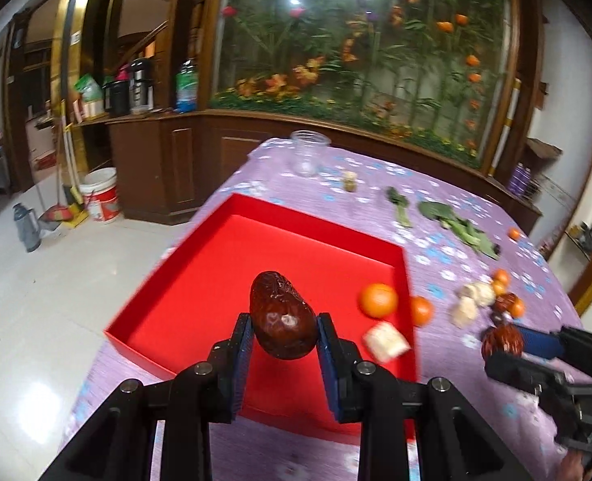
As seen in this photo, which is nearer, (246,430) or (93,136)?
(246,430)

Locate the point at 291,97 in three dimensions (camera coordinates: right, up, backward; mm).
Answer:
(-16, 792, -1228)

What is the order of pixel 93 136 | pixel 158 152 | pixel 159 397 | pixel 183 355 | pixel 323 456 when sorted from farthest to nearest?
pixel 93 136
pixel 158 152
pixel 183 355
pixel 323 456
pixel 159 397

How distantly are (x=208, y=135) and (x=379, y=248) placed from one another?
1.341 metres

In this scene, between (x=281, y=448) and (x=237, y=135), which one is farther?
(x=237, y=135)

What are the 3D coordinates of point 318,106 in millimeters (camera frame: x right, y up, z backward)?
(130, 751, -1259)

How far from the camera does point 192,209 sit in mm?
1569

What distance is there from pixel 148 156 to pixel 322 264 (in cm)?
139.8

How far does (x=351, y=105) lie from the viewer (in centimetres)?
124.6

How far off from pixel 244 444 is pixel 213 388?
0.107 meters

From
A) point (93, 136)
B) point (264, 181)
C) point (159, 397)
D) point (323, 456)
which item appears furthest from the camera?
point (93, 136)

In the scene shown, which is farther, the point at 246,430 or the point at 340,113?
the point at 340,113

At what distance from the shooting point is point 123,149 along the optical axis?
1201 mm

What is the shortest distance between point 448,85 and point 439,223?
1260 mm

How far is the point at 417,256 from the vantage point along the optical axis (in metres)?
0.350

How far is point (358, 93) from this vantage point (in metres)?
1.202

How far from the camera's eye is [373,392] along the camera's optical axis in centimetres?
6.4

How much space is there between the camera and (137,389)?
0.192 feet

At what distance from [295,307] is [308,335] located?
13 millimetres

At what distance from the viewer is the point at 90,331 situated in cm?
81.1

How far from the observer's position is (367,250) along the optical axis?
1.028ft

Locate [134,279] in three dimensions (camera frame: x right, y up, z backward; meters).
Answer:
(-0.854, -0.196, -1.117)

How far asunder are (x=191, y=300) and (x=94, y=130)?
2000 millimetres
